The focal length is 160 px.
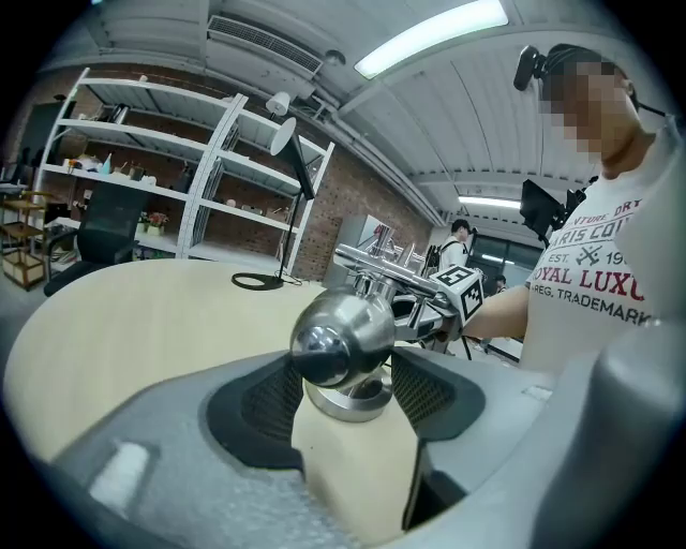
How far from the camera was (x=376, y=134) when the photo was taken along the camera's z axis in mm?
1986

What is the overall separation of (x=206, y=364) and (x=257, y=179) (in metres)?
1.877

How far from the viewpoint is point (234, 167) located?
1.207 metres

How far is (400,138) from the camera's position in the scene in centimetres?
191.2

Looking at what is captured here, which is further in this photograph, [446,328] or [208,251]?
[208,251]

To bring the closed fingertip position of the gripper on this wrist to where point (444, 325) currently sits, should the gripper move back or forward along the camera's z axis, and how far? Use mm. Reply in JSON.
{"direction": "forward", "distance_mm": 111}

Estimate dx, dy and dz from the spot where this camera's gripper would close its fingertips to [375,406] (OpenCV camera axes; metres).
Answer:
(0.037, 0.135, 0.076)

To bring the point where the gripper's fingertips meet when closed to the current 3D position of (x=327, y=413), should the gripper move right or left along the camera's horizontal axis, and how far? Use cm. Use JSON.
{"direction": "left", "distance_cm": 3.1}

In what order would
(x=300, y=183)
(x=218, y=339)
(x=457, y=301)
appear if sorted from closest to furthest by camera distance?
(x=457, y=301)
(x=218, y=339)
(x=300, y=183)

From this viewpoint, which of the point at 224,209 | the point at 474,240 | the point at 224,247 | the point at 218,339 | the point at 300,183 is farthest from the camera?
the point at 474,240

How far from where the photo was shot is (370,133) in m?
2.001

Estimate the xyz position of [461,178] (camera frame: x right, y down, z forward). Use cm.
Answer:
(186.9, -150.0, 201.3)

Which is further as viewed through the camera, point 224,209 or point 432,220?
point 432,220

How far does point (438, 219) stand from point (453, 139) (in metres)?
2.184

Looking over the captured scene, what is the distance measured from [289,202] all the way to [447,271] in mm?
2040

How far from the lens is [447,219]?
3.667 metres

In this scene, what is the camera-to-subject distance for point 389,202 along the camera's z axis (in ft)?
9.601

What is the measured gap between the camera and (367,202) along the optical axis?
2.627 meters

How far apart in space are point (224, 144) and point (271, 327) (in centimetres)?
198.7

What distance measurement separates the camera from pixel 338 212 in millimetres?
2373

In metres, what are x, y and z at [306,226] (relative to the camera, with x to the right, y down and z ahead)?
(-0.520, -0.640, 2.163)

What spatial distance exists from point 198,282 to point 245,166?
3.930 ft

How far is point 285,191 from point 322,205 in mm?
595

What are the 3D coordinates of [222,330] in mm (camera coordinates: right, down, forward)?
(-243, 116, 269)

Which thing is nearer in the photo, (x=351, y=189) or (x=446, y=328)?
(x=446, y=328)

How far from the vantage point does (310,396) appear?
7.99 inches

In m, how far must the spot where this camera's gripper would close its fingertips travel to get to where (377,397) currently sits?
0.169
